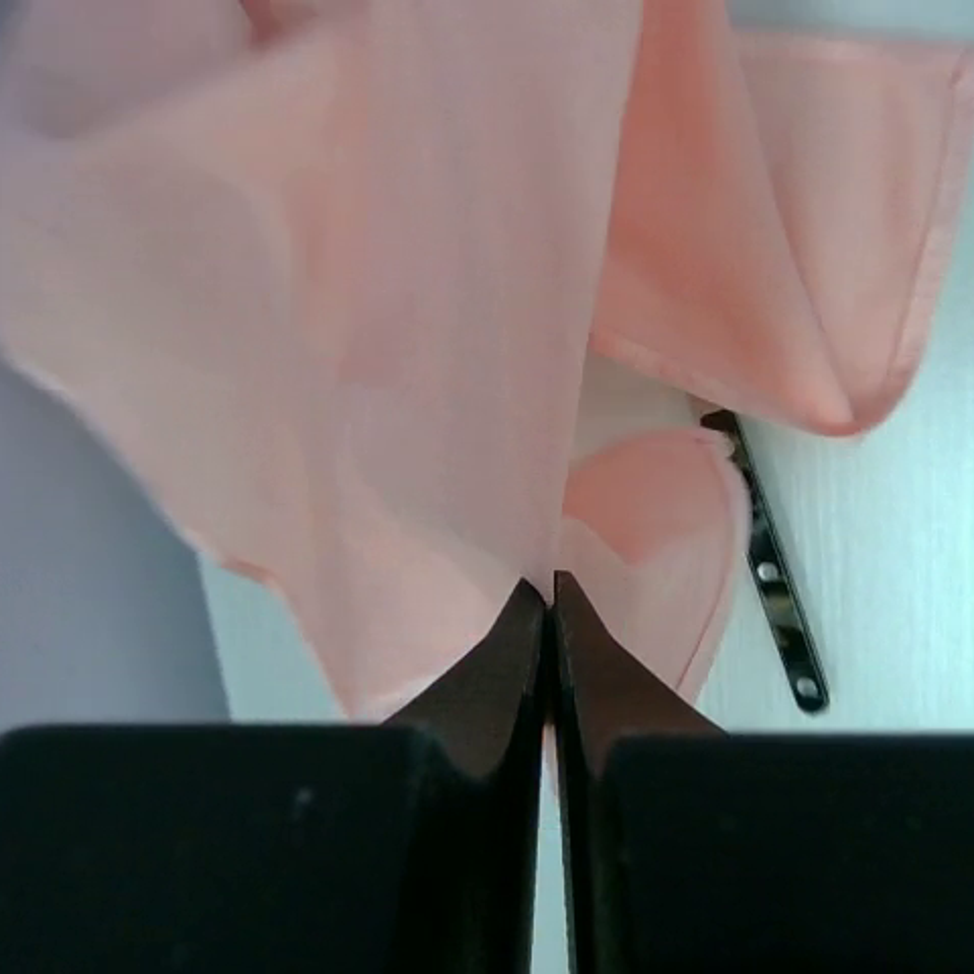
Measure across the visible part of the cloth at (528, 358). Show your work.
Real size ≈ 34.4 cm
Edges: (7, 358), (918, 358)
Size in pixels = 918 - 7 = 911 px
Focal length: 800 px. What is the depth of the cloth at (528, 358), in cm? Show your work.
Distance from the camera = focal length · real size / size in pixels = 800 · 34.4 / 911 = 30.2 cm
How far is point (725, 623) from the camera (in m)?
0.296
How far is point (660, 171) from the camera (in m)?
0.262
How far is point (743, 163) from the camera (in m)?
0.254
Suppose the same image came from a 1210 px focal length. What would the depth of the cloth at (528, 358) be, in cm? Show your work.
Distance from the camera = focal length · real size / size in pixels = 1210 · 34.4 / 911 = 45.7 cm
